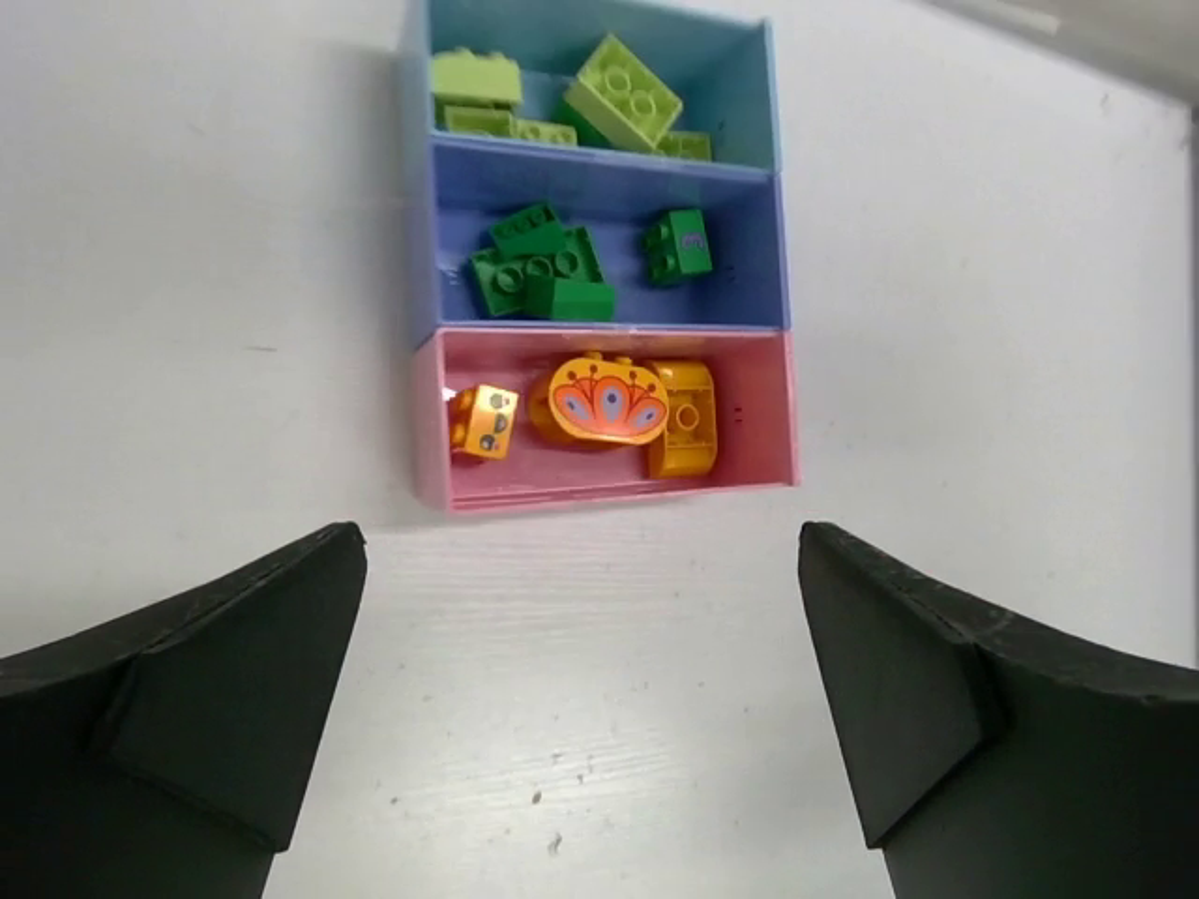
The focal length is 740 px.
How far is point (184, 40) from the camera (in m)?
0.316
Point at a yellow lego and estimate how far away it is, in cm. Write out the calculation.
Location: (480, 411)
Edges: (474, 454), (486, 384)
Size in pixels = sqrt((486 - 474)^2 + (454 - 384)^2) = 71 px
Physical size ≈ 3.2 cm
Distance = focal length * physical size / size in pixels = 740 * 3.2 / 71 = 33.4 cm
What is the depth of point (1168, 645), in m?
0.582
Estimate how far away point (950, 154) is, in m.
0.499
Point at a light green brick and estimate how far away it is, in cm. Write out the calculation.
Location: (619, 94)
Edges: (586, 64), (662, 136)
Size in pixels = sqrt((662 - 586)^2 + (136 - 64)^2) = 105 px
Physical size ≈ 4.9 cm
Distance = focal length * physical size / size in pixels = 740 * 4.9 / 105 = 34.5 cm
